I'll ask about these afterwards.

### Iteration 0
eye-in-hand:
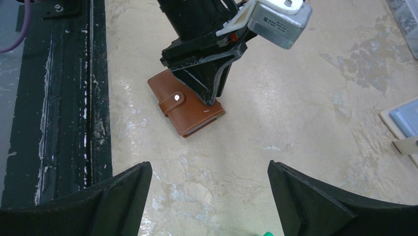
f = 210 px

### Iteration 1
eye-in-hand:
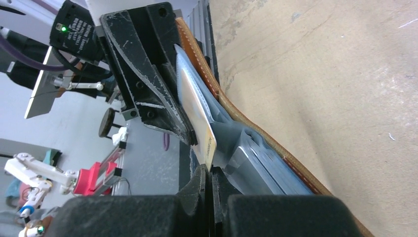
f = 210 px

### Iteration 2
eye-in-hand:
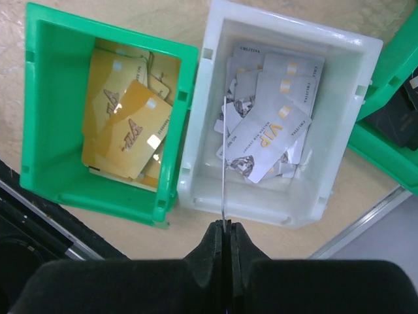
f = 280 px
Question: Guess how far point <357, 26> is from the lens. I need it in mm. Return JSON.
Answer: {"value_mm": 252}

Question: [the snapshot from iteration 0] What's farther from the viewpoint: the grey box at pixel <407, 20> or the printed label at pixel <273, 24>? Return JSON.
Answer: {"value": "grey box"}

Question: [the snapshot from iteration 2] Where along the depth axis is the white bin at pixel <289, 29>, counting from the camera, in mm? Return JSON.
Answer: {"value_mm": 190}

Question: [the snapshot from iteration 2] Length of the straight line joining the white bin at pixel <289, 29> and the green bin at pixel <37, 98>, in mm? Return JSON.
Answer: {"value_mm": 191}

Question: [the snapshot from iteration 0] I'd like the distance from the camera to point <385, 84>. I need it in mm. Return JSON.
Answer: {"value_mm": 343}

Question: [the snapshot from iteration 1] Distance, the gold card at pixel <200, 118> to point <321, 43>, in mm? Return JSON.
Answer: {"value_mm": 226}

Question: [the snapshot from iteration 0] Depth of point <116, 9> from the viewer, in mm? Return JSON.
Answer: {"value_mm": 415}

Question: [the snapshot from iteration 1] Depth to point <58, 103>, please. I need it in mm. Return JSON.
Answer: {"value_mm": 2696}

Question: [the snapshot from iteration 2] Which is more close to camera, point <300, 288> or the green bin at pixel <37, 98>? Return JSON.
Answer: {"value": "point <300, 288>"}

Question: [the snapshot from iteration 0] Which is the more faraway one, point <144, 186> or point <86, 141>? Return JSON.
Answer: {"value": "point <86, 141>"}

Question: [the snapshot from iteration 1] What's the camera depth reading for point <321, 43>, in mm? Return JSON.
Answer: {"value_mm": 274}

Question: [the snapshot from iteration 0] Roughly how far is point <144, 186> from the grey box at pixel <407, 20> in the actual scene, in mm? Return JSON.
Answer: {"value_mm": 490}

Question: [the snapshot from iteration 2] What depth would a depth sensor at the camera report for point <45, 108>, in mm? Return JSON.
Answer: {"value_mm": 234}

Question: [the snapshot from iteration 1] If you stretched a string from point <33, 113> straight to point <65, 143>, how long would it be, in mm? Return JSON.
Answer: {"value_mm": 1648}

